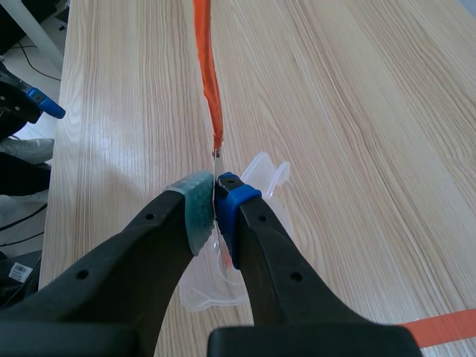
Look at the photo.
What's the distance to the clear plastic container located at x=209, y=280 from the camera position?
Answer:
That's 28.7 cm.
